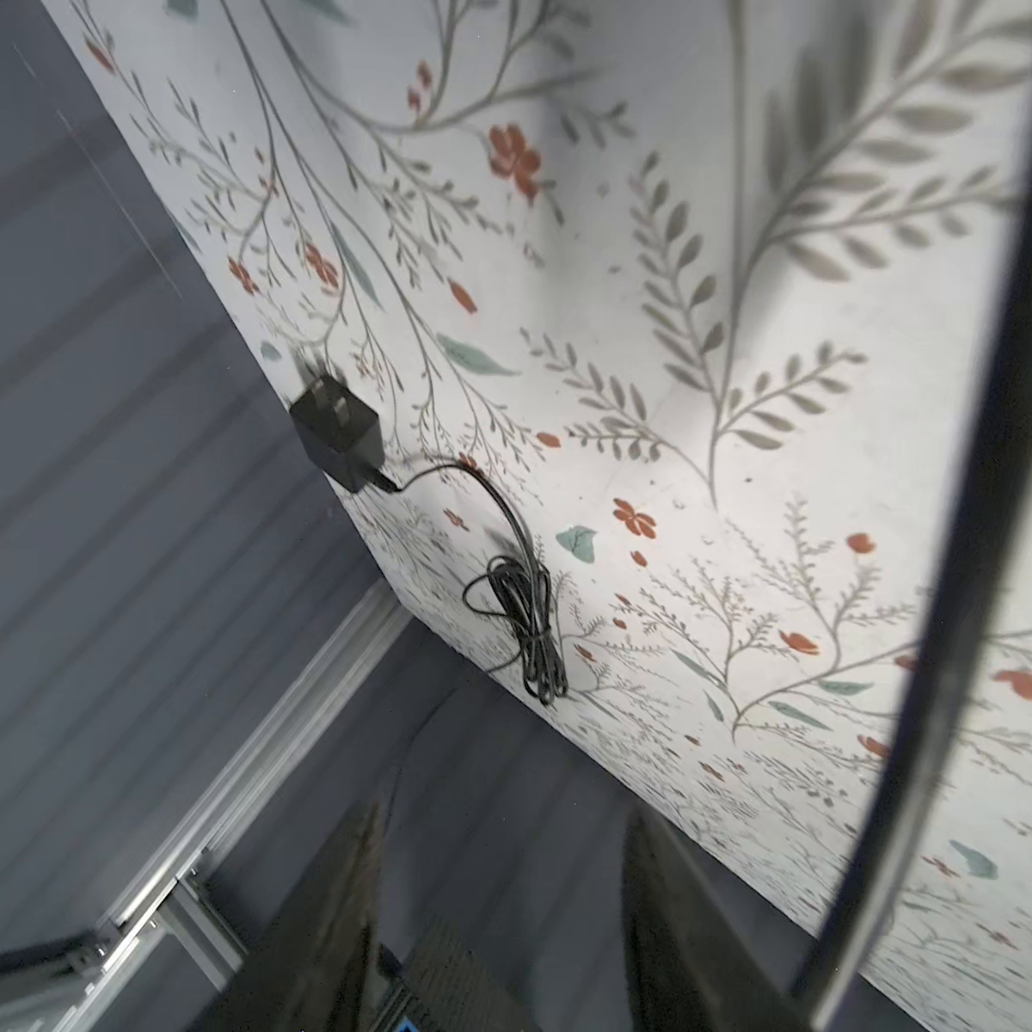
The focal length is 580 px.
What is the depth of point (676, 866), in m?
0.078
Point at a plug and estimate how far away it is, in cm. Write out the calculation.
Position in the image: (335, 420)
Edge pixels: (300, 396), (378, 468)
Span in pixels = √((378 − 300)² + (468 − 396)²) = 106 px
True span ≈ 4.8 cm
Distance = focal length × true span ÷ span in pixels = 580 × 4.8 ÷ 106 = 26.3 cm
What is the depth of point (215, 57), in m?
0.152
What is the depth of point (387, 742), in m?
0.681
